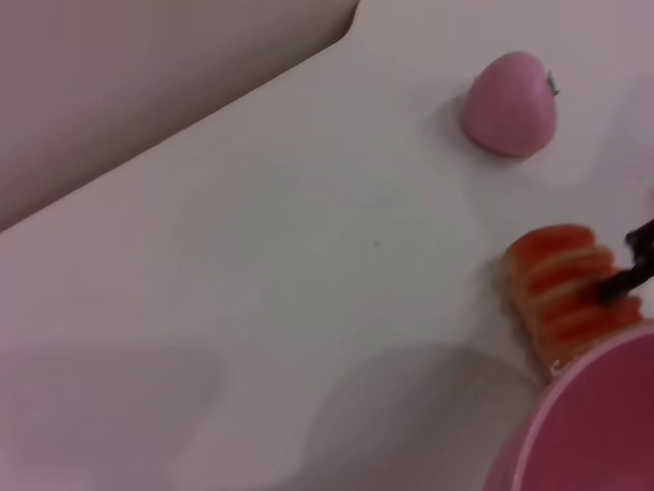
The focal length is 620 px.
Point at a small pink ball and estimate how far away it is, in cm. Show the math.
Location: (510, 104)
Edges: (472, 84), (556, 126)
Size in the image = √((556 - 472)² + (126 - 84)²) = 94 px
Real size ≈ 6.1 cm
Distance = focal length · real size / size in the image = 620 · 6.1 / 94 = 40.2 cm
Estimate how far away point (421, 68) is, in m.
0.454
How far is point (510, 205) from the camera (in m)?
0.396
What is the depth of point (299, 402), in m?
0.307
